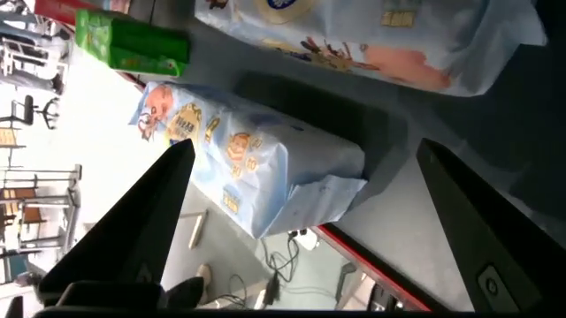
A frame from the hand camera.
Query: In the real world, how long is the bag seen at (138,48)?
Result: 17.9 cm
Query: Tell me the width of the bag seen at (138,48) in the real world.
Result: 6.7 cm
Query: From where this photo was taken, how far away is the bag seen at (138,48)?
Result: 39.6 cm
